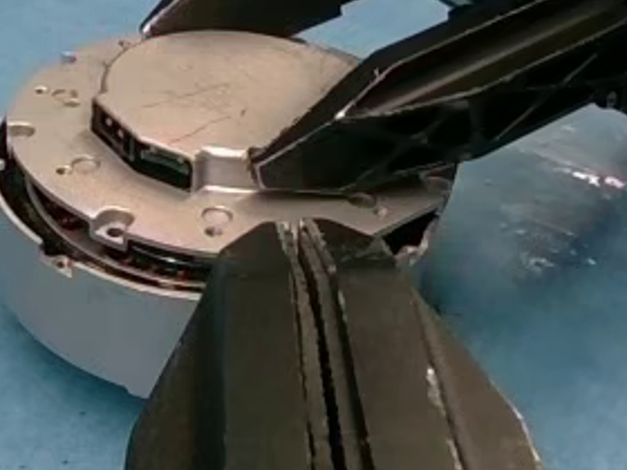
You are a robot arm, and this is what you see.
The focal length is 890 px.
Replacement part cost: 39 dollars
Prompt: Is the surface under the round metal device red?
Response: No, the surface under it is blue.

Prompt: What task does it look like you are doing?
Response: Taking apart or assembling a round metal device

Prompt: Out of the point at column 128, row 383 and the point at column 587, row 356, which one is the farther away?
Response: The point at column 587, row 356.

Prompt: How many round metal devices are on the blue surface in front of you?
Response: There is one round metal device.

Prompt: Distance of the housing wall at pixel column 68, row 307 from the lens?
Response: Roughly 0.145 metres.

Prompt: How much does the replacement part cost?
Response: 39 dollars

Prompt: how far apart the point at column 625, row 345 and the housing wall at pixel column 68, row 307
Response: Roughly 0.121 metres.

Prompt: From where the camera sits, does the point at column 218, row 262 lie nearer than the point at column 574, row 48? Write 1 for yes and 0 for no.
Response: 1

